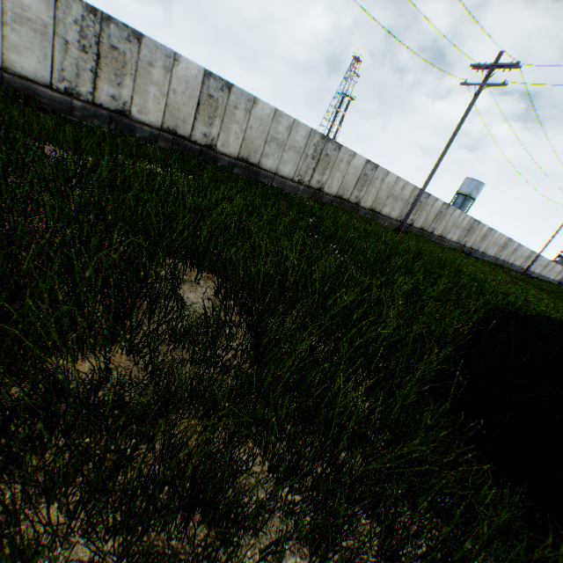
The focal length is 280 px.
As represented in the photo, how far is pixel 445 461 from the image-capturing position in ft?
6.83

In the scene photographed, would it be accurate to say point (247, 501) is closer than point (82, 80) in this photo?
Yes

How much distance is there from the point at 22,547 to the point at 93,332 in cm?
147

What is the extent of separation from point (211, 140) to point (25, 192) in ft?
37.0

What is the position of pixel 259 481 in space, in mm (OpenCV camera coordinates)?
(-118, 1051, 1479)

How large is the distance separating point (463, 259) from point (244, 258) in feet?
60.8

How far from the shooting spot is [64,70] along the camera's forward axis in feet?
32.6

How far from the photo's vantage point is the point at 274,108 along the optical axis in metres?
14.0

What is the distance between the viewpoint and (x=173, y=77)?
11.5 m

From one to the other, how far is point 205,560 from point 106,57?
1435cm

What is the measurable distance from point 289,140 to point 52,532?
1657cm

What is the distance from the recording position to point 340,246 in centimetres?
802

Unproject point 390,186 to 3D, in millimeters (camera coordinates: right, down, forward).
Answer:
(8002, -6965, 20734)

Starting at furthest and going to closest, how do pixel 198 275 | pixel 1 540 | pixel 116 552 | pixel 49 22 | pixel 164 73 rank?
pixel 164 73 > pixel 49 22 > pixel 198 275 > pixel 116 552 > pixel 1 540

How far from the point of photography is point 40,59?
31.3ft

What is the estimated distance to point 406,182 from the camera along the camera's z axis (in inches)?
841

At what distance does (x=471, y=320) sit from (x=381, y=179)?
16718 mm

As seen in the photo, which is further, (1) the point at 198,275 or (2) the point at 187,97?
(2) the point at 187,97

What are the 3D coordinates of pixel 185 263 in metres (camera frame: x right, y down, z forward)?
(-1.21, -0.23, 3.53)

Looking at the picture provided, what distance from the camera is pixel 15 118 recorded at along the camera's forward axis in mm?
6812

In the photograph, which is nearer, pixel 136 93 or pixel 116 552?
pixel 116 552

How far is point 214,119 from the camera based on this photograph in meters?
13.0

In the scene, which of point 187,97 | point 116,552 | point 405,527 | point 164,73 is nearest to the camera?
point 116,552
